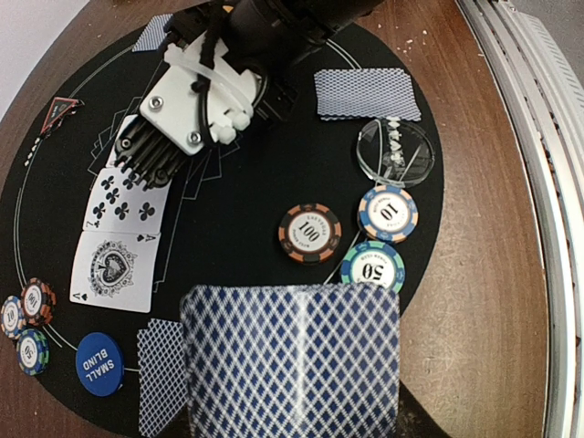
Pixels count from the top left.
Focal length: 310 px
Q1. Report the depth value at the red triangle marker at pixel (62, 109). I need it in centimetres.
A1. 27.3 centimeters

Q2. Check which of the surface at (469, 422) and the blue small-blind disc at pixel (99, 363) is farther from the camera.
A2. The blue small-blind disc at pixel (99, 363)

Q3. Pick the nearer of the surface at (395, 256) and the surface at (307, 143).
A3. The surface at (395, 256)

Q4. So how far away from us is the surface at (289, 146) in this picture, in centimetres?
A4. 23.1 centimeters

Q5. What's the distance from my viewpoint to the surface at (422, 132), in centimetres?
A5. 22.4 centimeters

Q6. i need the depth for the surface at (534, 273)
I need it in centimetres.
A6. 18.3 centimeters

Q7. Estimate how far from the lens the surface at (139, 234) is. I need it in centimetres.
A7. 21.5 centimeters

